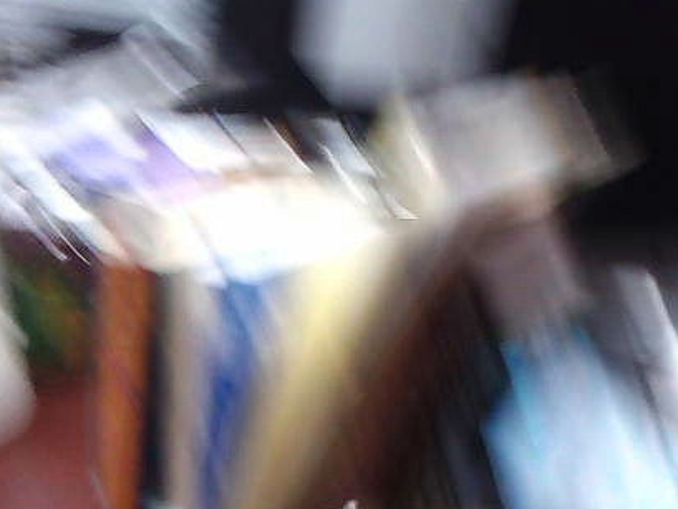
Pixel (564, 478) sits 0.343 m from the camera.
Pixel (29, 448) lies at roughly 0.589 m from the camera.
Measured from the camera, pixel (178, 451) is 0.498 m away.
The estimated depth of pixel (135, 425) from the camera is 0.505 m.
The range from the camera to pixel (547, 496) is 0.348 m.
